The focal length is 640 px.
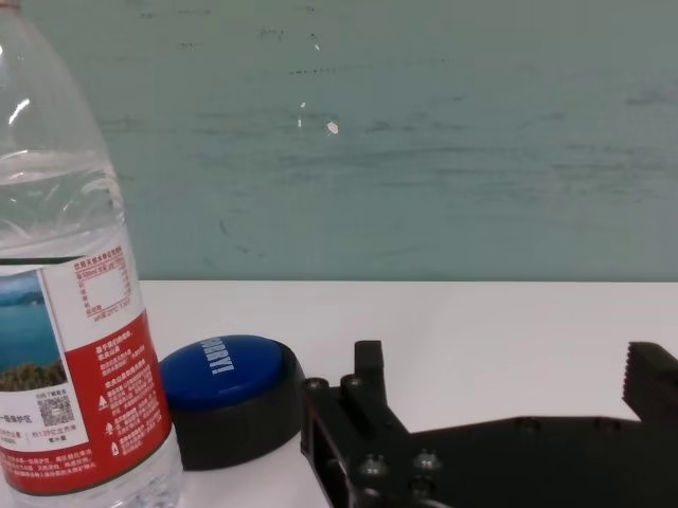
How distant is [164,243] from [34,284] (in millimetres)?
359

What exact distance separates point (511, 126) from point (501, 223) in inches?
2.82

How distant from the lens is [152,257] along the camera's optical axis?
57.2 centimetres

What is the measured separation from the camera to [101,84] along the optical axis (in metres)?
0.53

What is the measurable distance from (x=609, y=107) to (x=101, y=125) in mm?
395

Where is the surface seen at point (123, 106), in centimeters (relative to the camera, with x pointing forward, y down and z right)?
(52.6, -12.8, -18.3)

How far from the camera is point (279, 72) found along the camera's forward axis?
482mm

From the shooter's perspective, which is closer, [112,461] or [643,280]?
[112,461]

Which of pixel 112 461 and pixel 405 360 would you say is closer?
pixel 112 461

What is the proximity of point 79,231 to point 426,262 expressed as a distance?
32.2 cm

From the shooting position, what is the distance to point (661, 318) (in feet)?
1.34

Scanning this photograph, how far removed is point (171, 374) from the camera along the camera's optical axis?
31.7cm

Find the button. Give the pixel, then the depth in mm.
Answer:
(230, 396), 298 mm

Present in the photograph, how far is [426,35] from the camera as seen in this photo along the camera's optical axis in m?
0.45

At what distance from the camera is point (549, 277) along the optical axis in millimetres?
483

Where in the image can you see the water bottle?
[69, 308]

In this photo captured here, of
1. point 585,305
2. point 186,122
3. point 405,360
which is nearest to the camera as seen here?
point 405,360

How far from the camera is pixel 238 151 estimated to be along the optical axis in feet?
1.68

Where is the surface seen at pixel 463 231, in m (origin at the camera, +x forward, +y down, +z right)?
(0.487, -0.024, 0.087)
